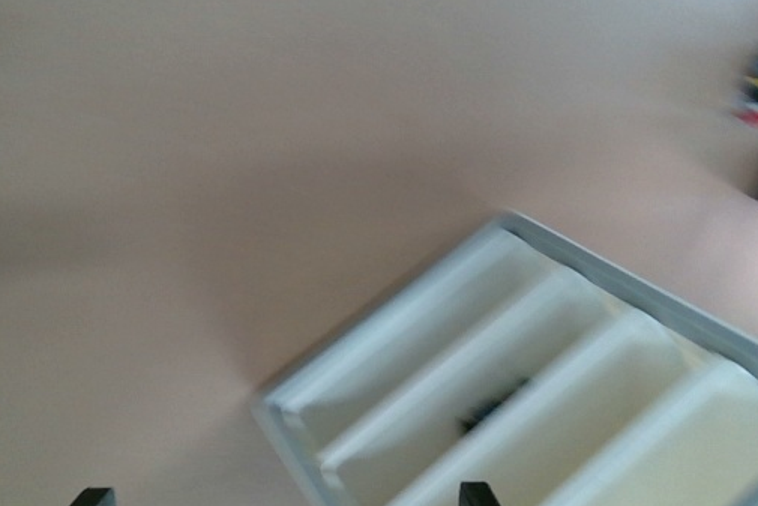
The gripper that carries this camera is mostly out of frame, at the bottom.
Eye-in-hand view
**Question:** Left or right: where is the drawer fronts at pixel (547, 407) relative to the jaws?
**Answer:** Right

**Question:** If we only count the gripper's forward direction, how far is the drawer fronts at pixel (547, 407) from the fingertips? No need to be exact.
**Answer:** About 0.27 meters

